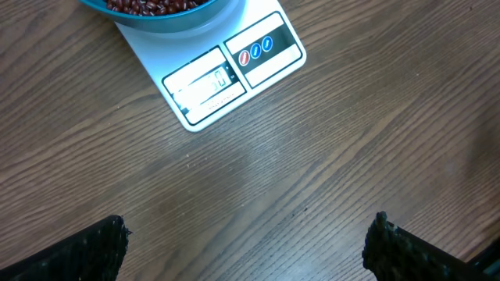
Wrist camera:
Say the move that gets the fingers lined up with the scale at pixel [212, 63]. (in mm) Leave out the unit. Use signs: + is right and up.
(-38, 30)

Say the move that gets the fingers lined up with the blue bowl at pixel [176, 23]. (in mm) Leave out the unit. Use signs: + is right and up.
(-59, 68)

How far forward, along the gripper's axis, is the scale from the tips of the jaws? (in mm) Leave out the unit.
194

From the fingertips, how far forward (along the gripper axis) is the blue bowl? (in mm) Leave out the unit.
150

